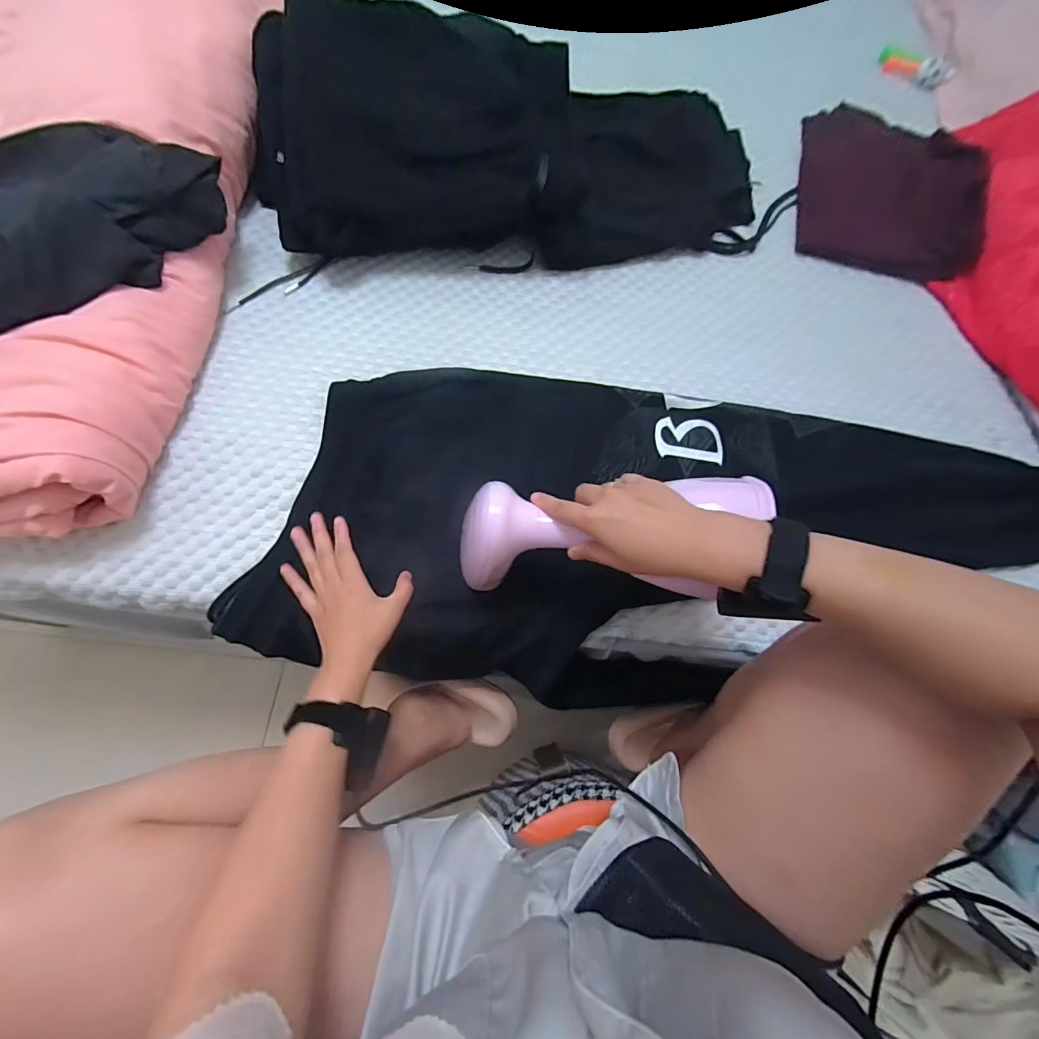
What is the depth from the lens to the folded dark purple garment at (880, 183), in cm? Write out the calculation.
Opposite edges: (796, 194), (986, 194)
Real size parallel to the image plane ≈ 28.2 cm
Apparent size = 986 - 796 = 190 px
Focal length ≈ 460 px
Distance from the camera = focal length × real size / apparent size = 460 × 28.2 / 190 = 68.3 cm
